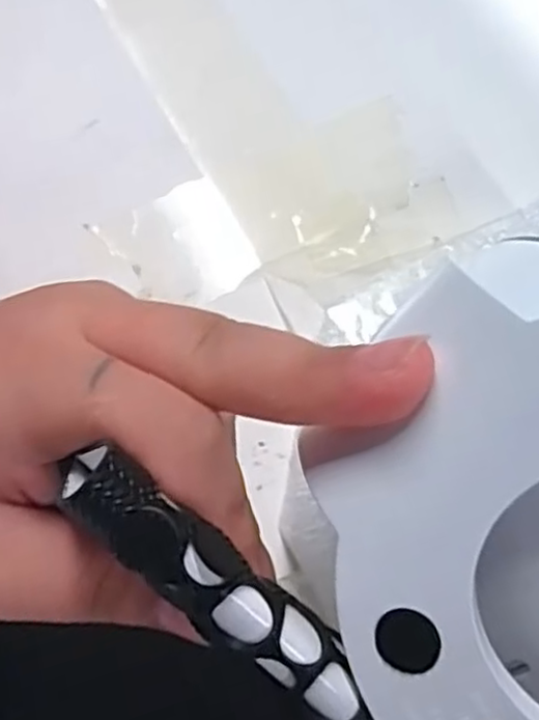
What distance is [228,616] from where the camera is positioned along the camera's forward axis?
129mm

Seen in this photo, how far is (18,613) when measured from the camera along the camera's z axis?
0.504 ft

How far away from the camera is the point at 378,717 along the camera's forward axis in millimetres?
132

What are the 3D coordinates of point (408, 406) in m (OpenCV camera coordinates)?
(0.023, 0.007, 0.121)

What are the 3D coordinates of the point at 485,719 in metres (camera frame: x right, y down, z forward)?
(0.035, 0.057, 0.127)

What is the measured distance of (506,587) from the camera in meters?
0.14

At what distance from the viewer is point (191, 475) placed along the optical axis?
132 millimetres

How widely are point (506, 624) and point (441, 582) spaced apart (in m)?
0.02

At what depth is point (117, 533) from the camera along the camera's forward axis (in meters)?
0.12

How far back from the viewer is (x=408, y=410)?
0.400ft

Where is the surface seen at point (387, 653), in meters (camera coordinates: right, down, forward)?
(0.019, 0.048, 0.130)

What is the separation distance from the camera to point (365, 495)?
5.09 inches

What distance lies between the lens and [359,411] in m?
0.12
